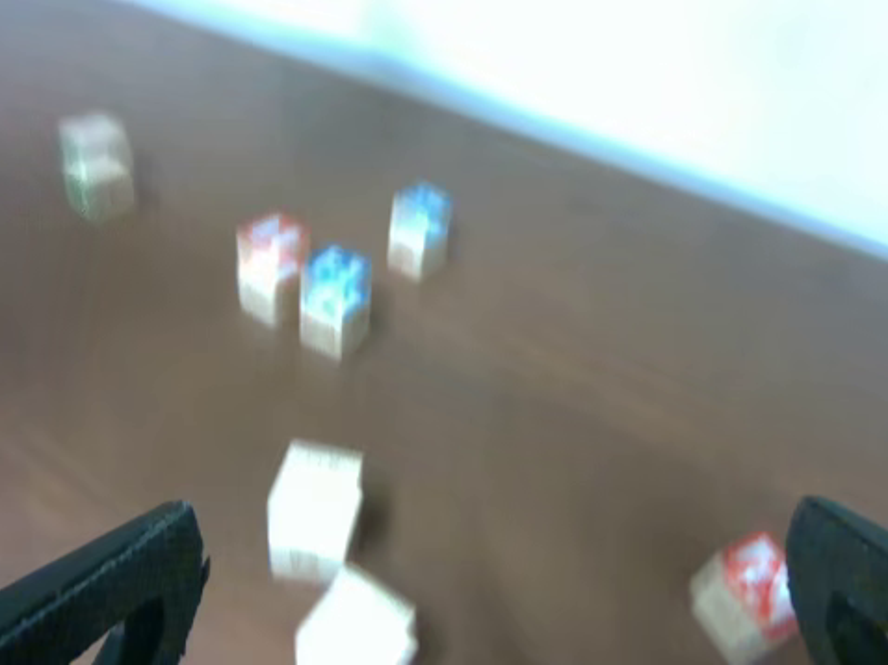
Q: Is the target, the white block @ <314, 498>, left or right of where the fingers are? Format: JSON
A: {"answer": "left"}
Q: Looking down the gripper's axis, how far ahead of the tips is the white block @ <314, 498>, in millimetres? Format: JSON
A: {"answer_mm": 113}
